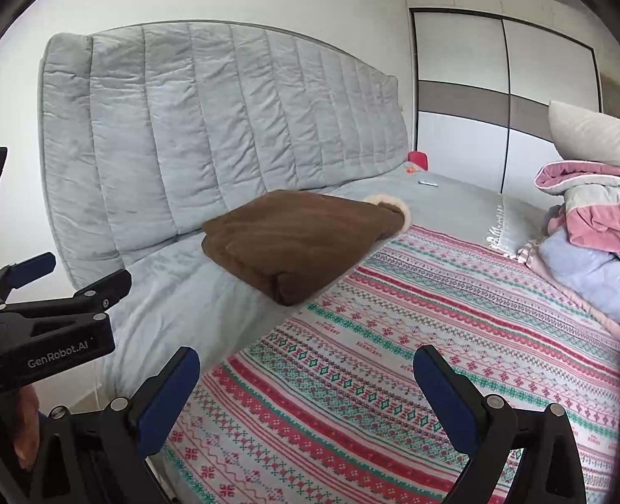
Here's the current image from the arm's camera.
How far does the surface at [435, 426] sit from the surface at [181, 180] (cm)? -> Around 64.7 cm.
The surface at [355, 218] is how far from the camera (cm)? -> Around 53.3 cm.
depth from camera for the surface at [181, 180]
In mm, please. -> Around 526 mm.
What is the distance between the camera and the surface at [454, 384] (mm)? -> Around 70 mm.
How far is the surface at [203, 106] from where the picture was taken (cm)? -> Around 52.9 cm.
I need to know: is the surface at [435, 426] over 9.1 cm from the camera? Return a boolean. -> True
